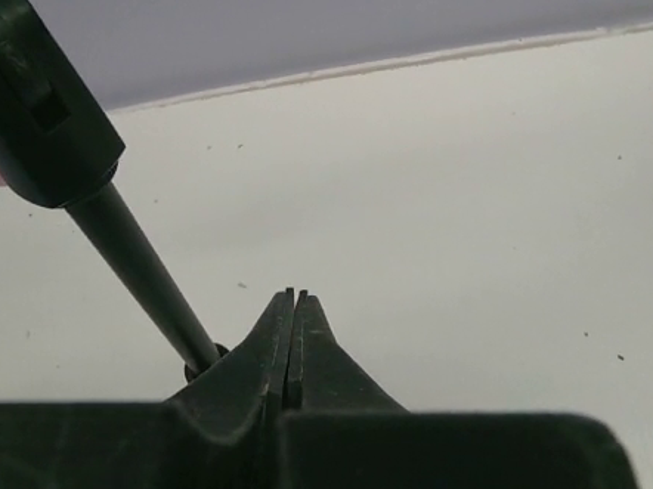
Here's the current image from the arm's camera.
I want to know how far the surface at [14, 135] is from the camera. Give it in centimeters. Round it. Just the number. 10
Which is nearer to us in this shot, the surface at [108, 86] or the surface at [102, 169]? surface at [102, 169]
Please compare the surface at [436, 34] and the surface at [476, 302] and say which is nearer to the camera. surface at [476, 302]
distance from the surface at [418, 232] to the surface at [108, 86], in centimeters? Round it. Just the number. 31
